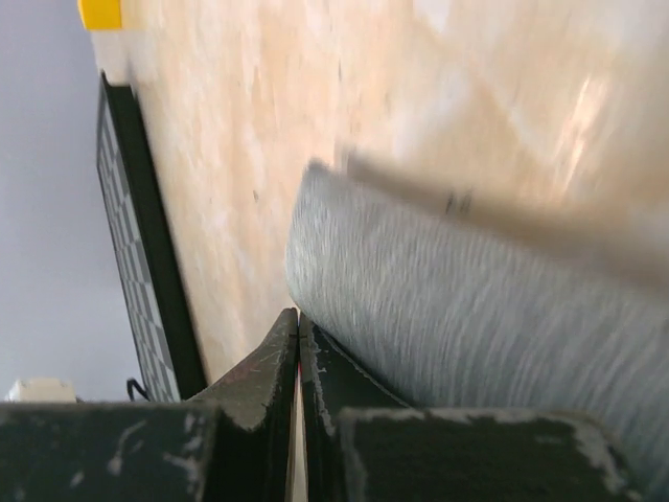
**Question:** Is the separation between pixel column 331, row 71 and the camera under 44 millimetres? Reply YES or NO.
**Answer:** NO

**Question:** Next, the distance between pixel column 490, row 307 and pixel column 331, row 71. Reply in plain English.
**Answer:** Measured point to point, pixel column 490, row 307 and pixel column 331, row 71 are 68 millimetres apart.

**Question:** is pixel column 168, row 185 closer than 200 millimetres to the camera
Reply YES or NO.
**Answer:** NO

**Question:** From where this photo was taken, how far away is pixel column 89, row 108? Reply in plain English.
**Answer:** Judging by eye, pixel column 89, row 108 is 557 millimetres from the camera.

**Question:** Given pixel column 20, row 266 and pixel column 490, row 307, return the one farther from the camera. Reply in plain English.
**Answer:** Between pixel column 490, row 307 and pixel column 20, row 266, the one that lies farther from the camera is pixel column 20, row 266.

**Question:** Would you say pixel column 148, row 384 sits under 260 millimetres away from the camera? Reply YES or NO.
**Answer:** NO

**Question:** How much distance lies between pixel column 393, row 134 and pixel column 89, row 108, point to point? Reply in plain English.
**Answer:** The distance of pixel column 393, row 134 from pixel column 89, row 108 is about 586 millimetres.

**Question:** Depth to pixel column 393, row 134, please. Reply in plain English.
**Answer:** Pixel column 393, row 134 is at a depth of 95 millimetres.

